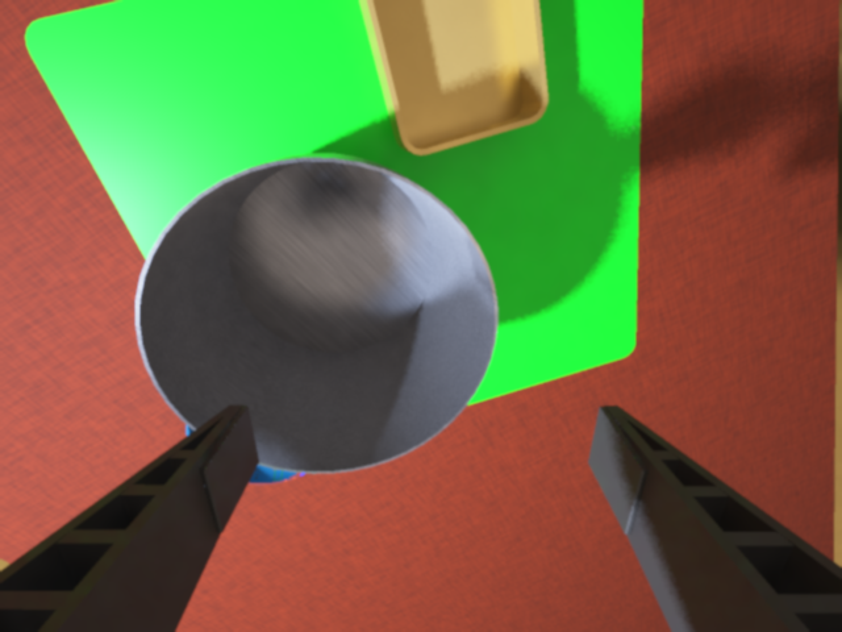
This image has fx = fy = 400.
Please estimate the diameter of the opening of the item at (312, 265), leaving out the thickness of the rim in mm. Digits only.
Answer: 127
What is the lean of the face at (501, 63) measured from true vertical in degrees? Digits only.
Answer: 90
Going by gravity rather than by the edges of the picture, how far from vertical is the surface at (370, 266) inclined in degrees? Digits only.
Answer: 90
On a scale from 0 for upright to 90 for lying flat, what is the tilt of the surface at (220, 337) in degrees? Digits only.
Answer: 4
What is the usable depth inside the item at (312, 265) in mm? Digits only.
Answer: 94
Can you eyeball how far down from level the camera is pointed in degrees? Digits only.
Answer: 63
